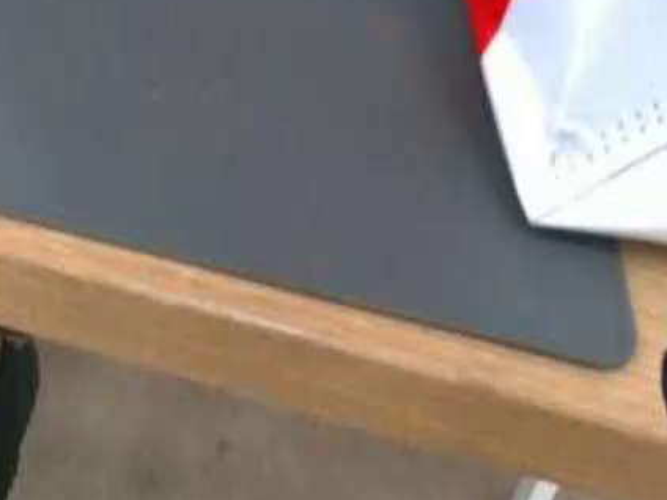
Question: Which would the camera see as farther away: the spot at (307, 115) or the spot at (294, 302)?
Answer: the spot at (307, 115)

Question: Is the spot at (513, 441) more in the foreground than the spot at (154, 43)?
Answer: yes

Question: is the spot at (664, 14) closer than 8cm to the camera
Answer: no

